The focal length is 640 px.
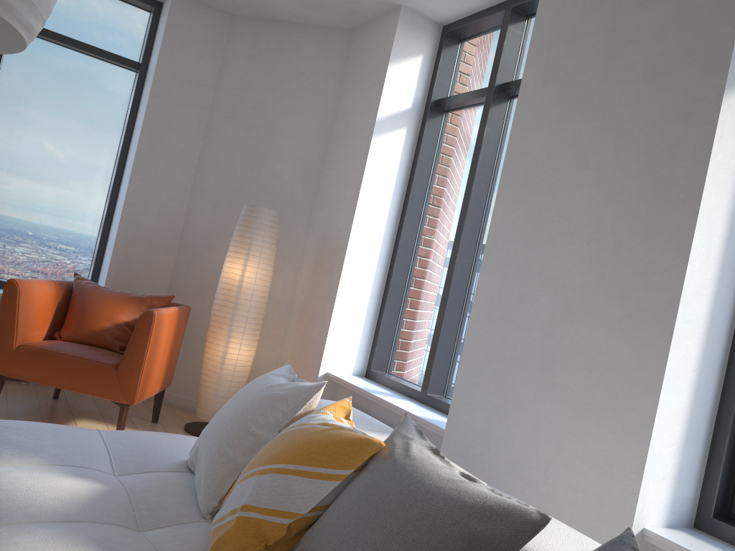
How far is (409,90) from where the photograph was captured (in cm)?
417

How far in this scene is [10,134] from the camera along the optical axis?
463 cm

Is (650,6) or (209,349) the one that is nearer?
(650,6)

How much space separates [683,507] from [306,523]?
1.42 m

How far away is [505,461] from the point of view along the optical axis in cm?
256

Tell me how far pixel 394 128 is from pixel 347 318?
128cm

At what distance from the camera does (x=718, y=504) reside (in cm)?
219

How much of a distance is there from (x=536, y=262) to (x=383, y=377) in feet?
5.43

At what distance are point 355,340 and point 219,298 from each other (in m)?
0.93

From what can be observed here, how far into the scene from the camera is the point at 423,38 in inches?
165

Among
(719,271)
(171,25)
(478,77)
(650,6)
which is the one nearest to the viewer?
(719,271)

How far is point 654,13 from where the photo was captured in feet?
7.84

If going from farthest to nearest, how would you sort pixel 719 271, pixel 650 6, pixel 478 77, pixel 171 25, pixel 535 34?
1. pixel 171 25
2. pixel 478 77
3. pixel 535 34
4. pixel 650 6
5. pixel 719 271

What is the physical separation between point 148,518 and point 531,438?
4.70 ft

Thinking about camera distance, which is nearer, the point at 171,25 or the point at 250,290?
the point at 250,290

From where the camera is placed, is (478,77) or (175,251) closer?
(478,77)

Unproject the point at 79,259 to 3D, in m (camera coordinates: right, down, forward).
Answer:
(-2.23, -0.13, 4.93)

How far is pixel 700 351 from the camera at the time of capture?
7.05ft

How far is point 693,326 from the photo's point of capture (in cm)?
212

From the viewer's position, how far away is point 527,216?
2735 millimetres

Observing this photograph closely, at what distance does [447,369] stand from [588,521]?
1.55 metres

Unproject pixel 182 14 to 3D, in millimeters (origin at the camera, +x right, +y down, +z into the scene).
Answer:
(-1367, -1930, 4709)

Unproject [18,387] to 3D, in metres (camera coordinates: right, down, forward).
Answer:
(-2.38, 0.76, 4.34)
